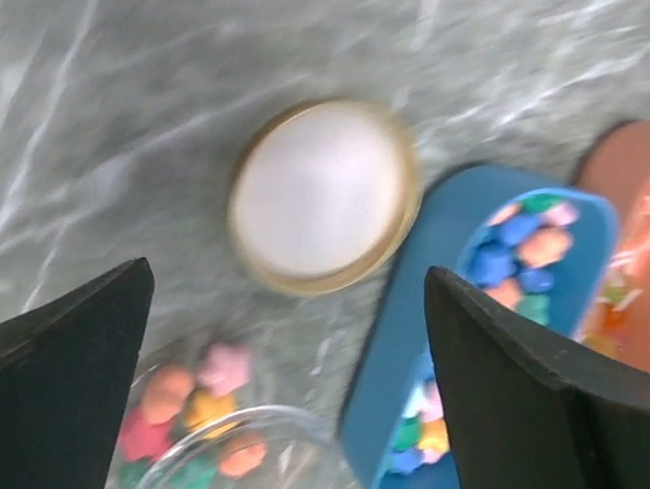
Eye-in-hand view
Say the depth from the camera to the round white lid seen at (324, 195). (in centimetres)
23.8 cm
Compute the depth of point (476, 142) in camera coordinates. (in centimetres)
26.7 cm
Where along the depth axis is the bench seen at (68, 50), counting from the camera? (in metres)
0.170 m
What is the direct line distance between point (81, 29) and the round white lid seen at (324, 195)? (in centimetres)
11.3 cm
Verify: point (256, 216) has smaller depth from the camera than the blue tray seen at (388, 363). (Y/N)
Y
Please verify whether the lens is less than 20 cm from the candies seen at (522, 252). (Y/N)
N
